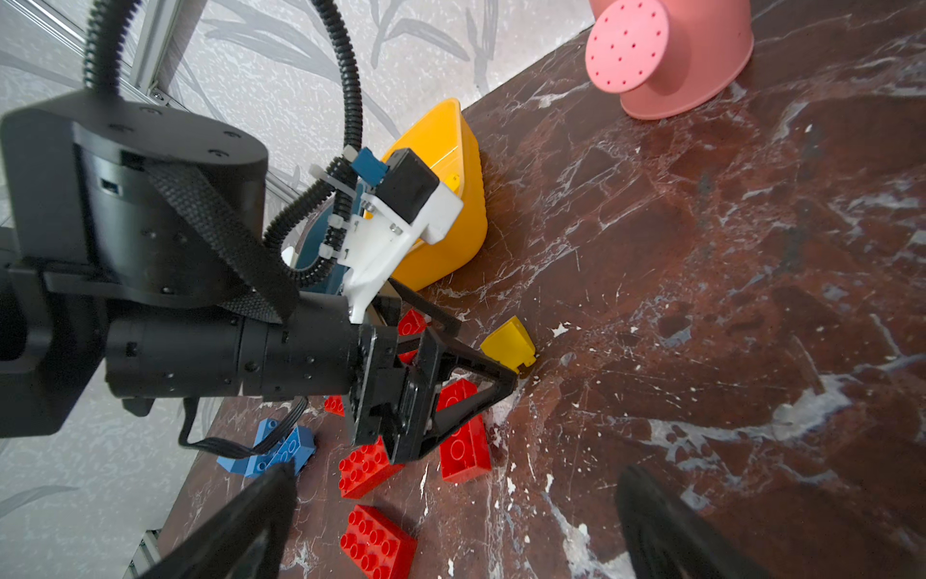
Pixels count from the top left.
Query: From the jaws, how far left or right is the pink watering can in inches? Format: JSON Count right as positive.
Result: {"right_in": 6.9}
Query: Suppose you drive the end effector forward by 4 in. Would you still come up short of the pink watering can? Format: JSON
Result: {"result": true}
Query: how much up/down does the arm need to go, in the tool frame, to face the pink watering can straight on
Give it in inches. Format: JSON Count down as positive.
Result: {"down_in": -4.7}
